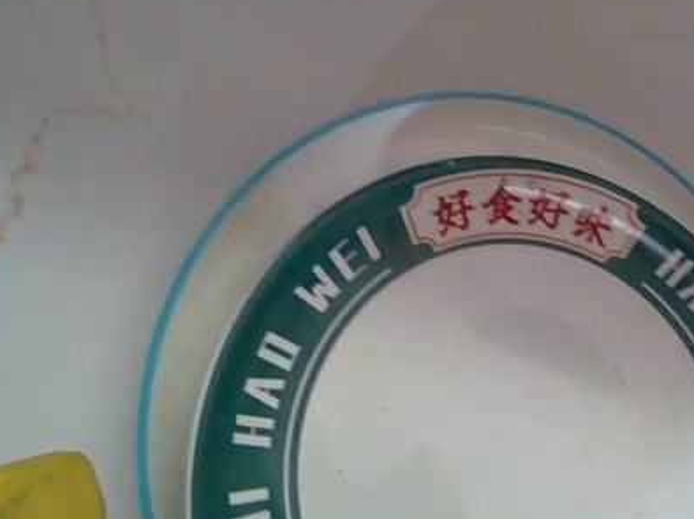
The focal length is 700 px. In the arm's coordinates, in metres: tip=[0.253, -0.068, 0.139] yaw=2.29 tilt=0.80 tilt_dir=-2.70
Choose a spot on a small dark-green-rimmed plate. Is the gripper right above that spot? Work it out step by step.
Small dark-green-rimmed plate: pixel (504, 424)
Spot straight below the gripper: (335, 468)
Gap right in the image ≈ 0.054 m
Gap up in the image ≈ 0.013 m
Image right, in the arm's axes = (cos(yaw), sin(yaw)) = (cos(2.29), sin(2.29)) = (-0.659, 0.752)
Image up, in the arm's axes = (-sin(yaw), cos(yaw)) = (-0.752, -0.659)
Move = gap right × image right + gap up × image up = 0.054 × (-0.659, 0.752) + 0.013 × (-0.752, -0.659) = (-0.045, 0.032) m
Target = tip + move = (0.253, -0.068) + (-0.045, 0.032) = (0.208, -0.036) m
Distance to move = √((-0.045)² + 0.032²) = 0.055 m
Lined up (within 0.02 m)? 0.055 ≥ 0.02, so no
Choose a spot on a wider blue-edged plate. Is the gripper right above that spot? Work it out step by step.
Wider blue-edged plate: pixel (166, 354)
Spot straight below the gripper: (335, 468)
Gap right in the image ≈ -0.051 m
Gap up in the image ≈ 0.033 m
Image right, in the arm's axes = (cos(yaw), sin(yaw)) = (cos(2.29), sin(2.29)) = (-0.659, 0.752)
Image up, in the arm's axes = (-sin(yaw), cos(yaw)) = (-0.752, -0.659)
Move = gap right × image right + gap up × image up = -0.051 × (-0.659, 0.752) + 0.033 × (-0.752, -0.659) = (0.009, -0.060) m
Target = tip + move = (0.253, -0.068) + (0.009, -0.060) = (0.262, -0.128) m
Distance to move = √(0.009² + (-0.060)²) = 0.061 m
Lined up (within 0.02 m)? 0.061 ≥ 0.02, so no
